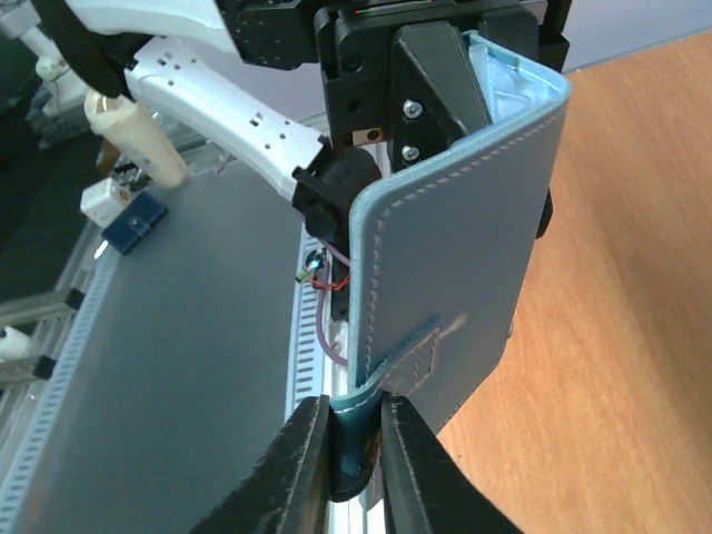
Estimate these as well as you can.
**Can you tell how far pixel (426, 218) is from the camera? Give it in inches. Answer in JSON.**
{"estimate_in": 3.1}

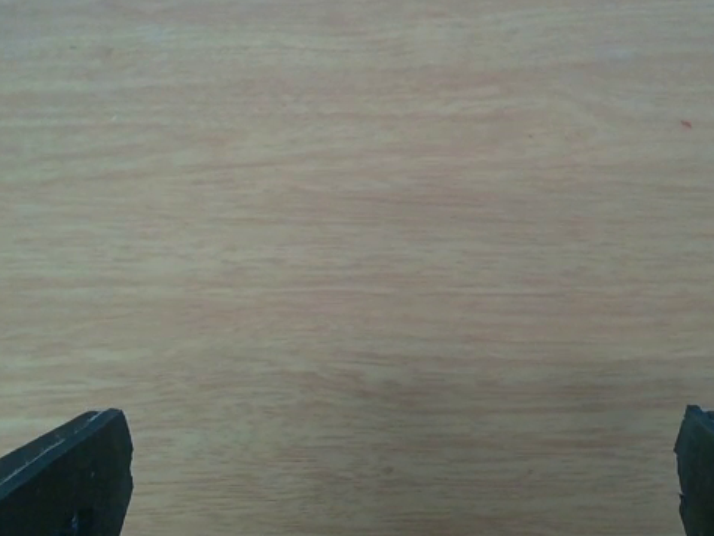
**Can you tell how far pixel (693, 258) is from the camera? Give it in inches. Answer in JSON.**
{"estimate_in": 7.3}

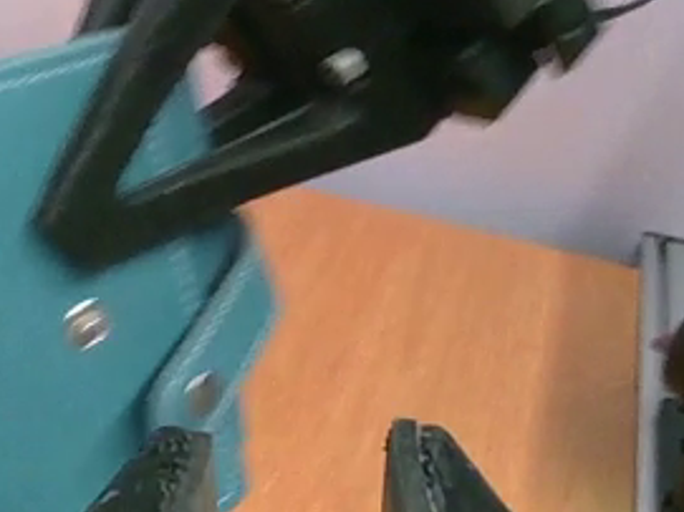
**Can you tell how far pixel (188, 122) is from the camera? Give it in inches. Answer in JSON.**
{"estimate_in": 7.6}

